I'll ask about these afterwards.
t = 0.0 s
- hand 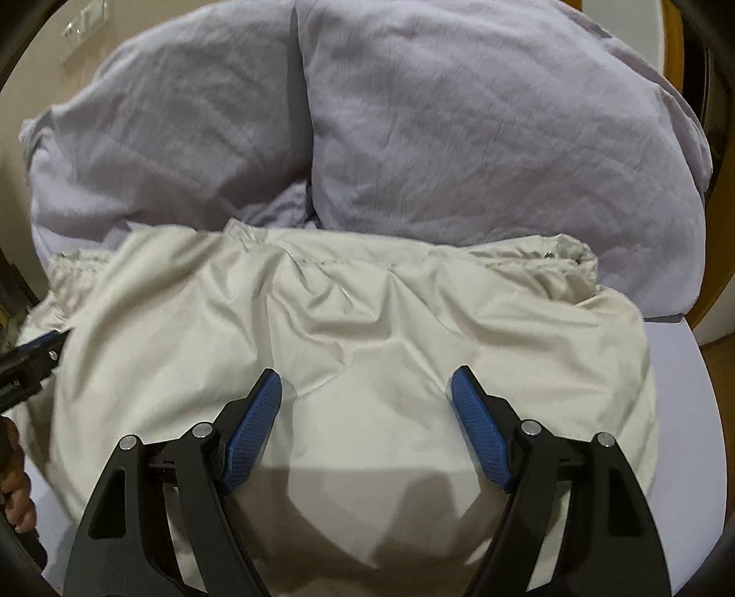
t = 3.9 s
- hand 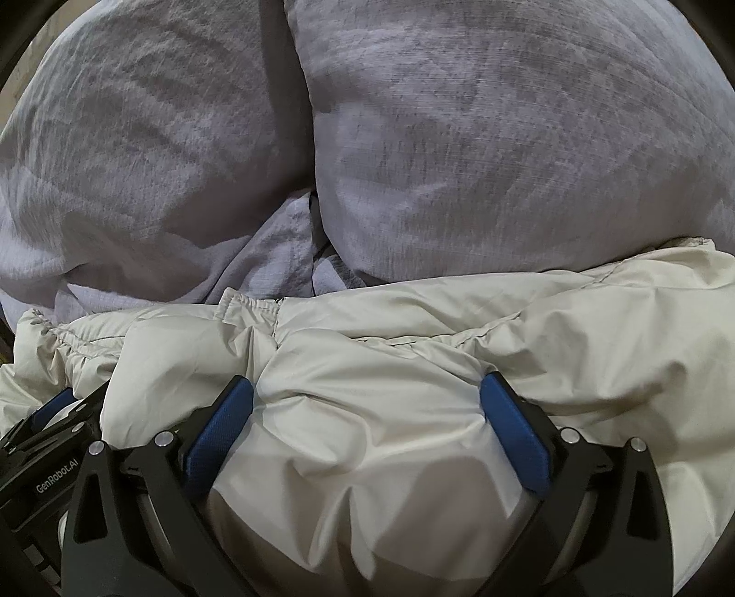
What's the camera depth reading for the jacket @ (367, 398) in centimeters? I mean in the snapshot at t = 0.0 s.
In camera coordinates, the jacket @ (367, 398) has a depth of 10.9 cm.

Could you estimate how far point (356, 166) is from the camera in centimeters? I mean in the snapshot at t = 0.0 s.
The distance from the camera to point (356, 166) is 21.8 cm.

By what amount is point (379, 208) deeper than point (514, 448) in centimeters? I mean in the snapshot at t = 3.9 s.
Point (379, 208) is farther from the camera than point (514, 448) by 7.5 cm.

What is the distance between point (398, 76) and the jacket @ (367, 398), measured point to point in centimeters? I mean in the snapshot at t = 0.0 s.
The real-world distance between point (398, 76) and the jacket @ (367, 398) is approximately 20.8 cm.

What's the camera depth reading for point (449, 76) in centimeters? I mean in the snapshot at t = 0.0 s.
Point (449, 76) lies at roughly 14.7 cm from the camera.

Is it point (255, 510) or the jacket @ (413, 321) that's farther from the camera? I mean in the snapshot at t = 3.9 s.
As for point (255, 510) and the jacket @ (413, 321), the farther away is the jacket @ (413, 321).

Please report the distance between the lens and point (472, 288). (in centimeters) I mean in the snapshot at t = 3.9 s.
The estimated depth of point (472, 288) from the camera is 11.9 cm.

